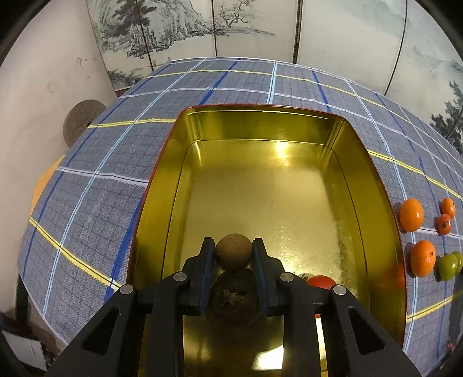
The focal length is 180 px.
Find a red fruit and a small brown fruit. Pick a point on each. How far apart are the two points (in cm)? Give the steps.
Red fruit: at (320, 282), depth ~ 10.0 cm
Small brown fruit: at (233, 251), depth ~ 10.7 cm
Gap in the image plane ~ 6.4 cm
Depth gap = 10.7 - 10.0 = 0.7 cm
Distance = sqrt(gap in the image plane**2 + depth gap**2) = sqrt(6.4**2 + 0.7**2) = 6.4 cm
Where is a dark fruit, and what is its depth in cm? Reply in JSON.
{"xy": [233, 295], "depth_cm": 9.3}
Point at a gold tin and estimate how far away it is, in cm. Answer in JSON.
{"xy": [373, 185], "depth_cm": 11.6}
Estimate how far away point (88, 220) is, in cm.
15.2
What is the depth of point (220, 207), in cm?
15.6
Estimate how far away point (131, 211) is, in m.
0.157
